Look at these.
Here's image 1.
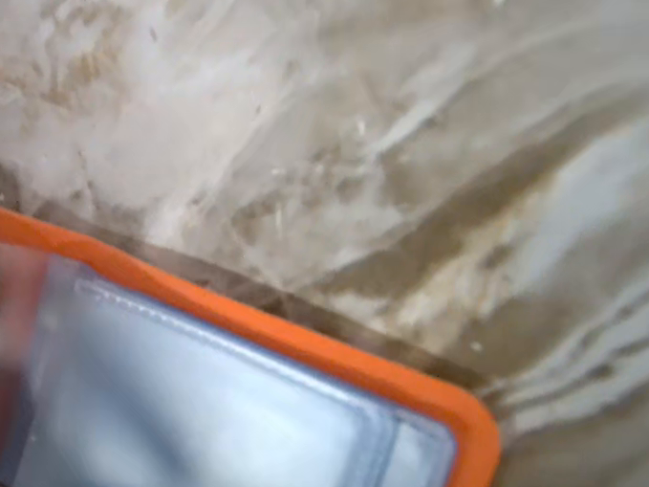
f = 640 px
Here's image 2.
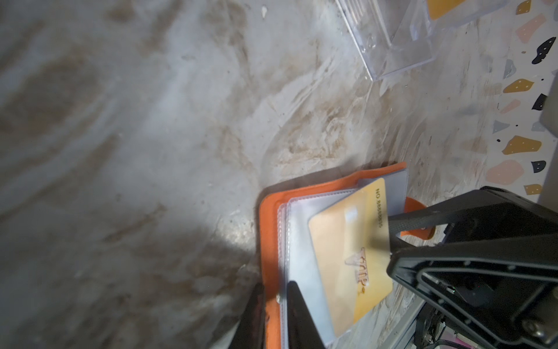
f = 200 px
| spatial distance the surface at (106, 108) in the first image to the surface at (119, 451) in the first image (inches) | 2.3 |
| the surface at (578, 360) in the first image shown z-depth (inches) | 3.7 |
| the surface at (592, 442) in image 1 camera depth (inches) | 3.7 |
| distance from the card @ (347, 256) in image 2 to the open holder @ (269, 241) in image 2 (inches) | 2.1 |
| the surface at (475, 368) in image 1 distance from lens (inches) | 3.8 |
